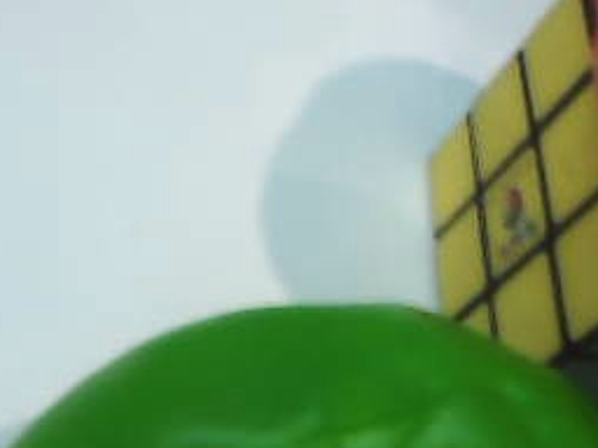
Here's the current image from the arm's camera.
Operator: Are the camera and pixel (1, 271) separated by more than 0.1 m?
Robot: Yes.
Operator: Camera distance of pixel (195, 101), in meters?
Robot: 0.187 m.
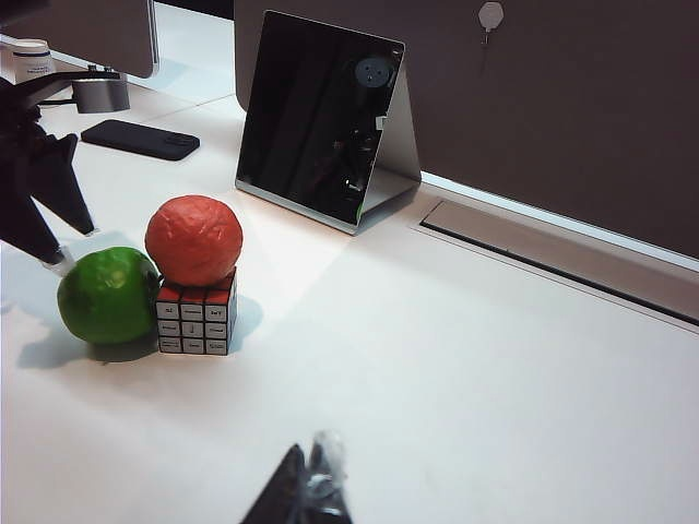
Operator: Are the camera and pixel (419, 227) separated by more than 0.36 m?
Robot: Yes.
Operator: Camera distance of pixel (214, 231), in meters?
Robot: 0.389 m.
